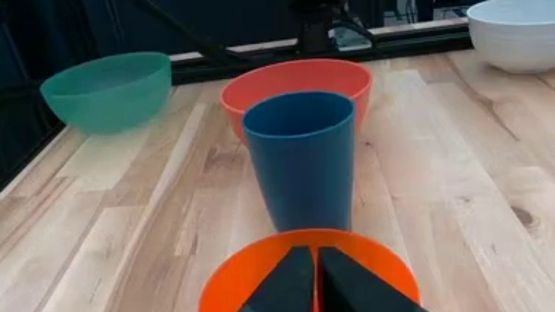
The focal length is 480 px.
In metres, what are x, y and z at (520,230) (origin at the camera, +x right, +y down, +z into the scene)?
(0.176, 0.054, 0.344)

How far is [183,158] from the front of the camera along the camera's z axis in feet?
1.723

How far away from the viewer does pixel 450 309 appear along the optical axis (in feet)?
0.944

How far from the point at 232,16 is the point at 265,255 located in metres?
1.322

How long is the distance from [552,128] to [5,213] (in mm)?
553

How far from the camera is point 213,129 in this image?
23.00 inches

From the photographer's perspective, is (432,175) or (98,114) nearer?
(432,175)

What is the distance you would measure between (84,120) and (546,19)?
0.609 m

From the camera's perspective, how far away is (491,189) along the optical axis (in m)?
0.394

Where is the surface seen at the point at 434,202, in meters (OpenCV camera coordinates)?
(0.128, 0.039, 0.390)

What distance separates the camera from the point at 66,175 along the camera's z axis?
527 millimetres

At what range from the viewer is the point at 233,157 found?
1.669 feet

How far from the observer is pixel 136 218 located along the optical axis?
1.400 ft

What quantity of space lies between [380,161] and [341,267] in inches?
14.92

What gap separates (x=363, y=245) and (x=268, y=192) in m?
0.080

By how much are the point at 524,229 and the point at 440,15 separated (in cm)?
261.2

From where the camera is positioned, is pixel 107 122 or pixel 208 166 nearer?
pixel 208 166

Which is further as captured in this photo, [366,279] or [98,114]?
[98,114]

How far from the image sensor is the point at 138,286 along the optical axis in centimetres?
34.4

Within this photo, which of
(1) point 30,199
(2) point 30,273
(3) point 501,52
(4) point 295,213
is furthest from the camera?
(3) point 501,52

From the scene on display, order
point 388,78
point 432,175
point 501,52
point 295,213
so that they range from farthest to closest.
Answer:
point 388,78 > point 501,52 > point 432,175 > point 295,213

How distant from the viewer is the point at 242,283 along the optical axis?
11.38 inches

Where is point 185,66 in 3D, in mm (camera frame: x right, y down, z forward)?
(-154, -147, 796)
